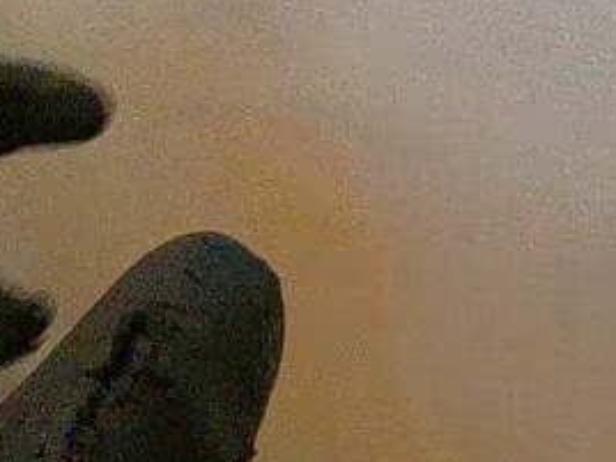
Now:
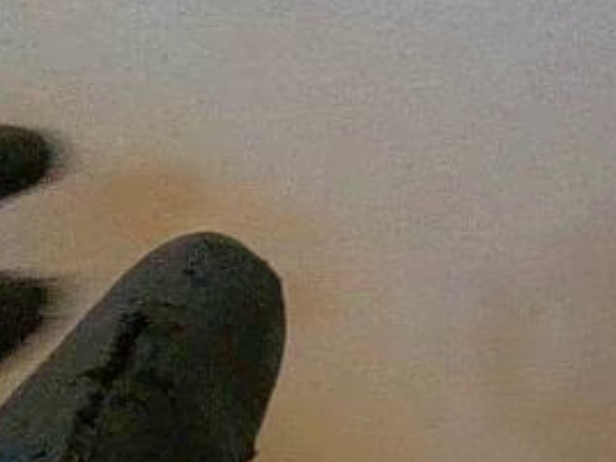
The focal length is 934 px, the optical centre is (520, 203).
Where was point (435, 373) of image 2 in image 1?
[581, 349]
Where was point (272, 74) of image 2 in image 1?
out of view
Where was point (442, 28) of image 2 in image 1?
out of view
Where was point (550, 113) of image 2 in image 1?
out of view
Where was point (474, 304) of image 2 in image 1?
out of view
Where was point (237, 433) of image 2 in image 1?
on the gripper
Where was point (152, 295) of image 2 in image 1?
on the gripper
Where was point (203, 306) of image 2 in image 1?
on the gripper
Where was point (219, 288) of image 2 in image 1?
on the gripper
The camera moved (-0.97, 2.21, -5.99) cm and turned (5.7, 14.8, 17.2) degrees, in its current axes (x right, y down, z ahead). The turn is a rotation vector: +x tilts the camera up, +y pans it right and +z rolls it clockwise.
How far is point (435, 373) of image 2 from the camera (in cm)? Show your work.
Match in image 1: (581, 349)
Lens distortion: small
Corrected for the turn = (581, 349) rotated by (-5.7, -14.8, -17.2) degrees = (396, 458)
Shift in y = 458 - 373 = 85 px
Pixels from centre = 458 - 203 = 255 px
Depth = (focal length · move down - pixels from centre · move ahead) / shift = (934 · 2.21 - 255 · (-5.99)) / 85 = (2064.14 - (-1527.45)) / 85 = 3591.59 / 85 = 42.3 cm
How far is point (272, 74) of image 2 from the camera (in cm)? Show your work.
Match in image 1: out of view, so can't triangulate
Estimated depth ≈ 33.9 cm
